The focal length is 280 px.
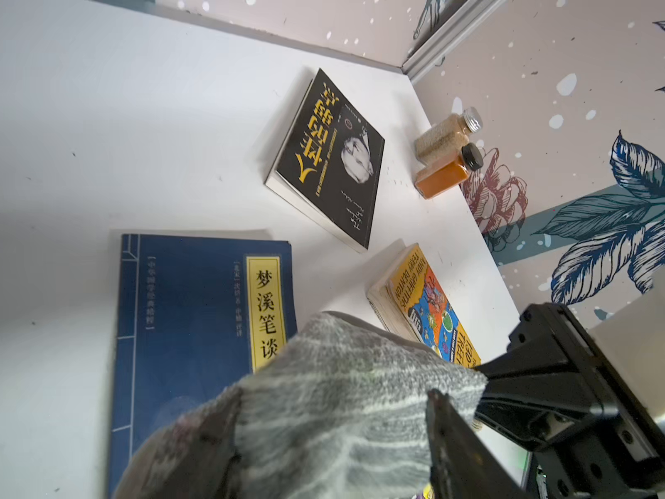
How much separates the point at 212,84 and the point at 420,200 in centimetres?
36.7

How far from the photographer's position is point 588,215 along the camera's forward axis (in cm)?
56.6

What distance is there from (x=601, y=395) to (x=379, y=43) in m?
0.644

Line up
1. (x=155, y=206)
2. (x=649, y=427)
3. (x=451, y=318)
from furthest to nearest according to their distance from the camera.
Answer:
(x=451, y=318)
(x=155, y=206)
(x=649, y=427)

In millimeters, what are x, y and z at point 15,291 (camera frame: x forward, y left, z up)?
(165, 186, -23)

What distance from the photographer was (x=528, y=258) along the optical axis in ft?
2.174

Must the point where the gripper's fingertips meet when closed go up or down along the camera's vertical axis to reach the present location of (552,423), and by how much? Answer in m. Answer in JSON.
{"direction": "down", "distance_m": 0.047}

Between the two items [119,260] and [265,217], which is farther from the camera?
[265,217]

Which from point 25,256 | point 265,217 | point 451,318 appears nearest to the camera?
point 25,256

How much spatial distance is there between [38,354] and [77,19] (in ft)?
0.815

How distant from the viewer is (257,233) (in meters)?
0.276

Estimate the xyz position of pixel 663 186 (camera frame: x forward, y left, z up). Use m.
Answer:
(0.488, -0.586, 0.105)

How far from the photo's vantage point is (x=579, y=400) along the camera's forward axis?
0.147 m

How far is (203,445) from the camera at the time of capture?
7.2 centimetres

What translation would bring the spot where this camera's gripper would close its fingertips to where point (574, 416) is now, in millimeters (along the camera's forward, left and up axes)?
(55, -130, -36)

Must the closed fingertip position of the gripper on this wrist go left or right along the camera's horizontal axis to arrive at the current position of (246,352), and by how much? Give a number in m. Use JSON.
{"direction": "left", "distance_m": 0.069}

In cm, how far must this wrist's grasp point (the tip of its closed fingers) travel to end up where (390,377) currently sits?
2.8

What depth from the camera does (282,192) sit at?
0.301 metres

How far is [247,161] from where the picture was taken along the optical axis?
11.62 inches

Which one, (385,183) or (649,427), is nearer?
(649,427)

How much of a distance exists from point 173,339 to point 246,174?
0.161 m

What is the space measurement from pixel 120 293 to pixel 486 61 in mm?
756

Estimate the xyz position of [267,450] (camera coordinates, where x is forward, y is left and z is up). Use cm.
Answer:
(8.9, 2.0, -5.9)

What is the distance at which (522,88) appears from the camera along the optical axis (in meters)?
0.576

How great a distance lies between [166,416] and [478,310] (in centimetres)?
50.5

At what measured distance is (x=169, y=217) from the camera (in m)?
0.230

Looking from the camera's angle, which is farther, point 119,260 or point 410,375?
point 119,260
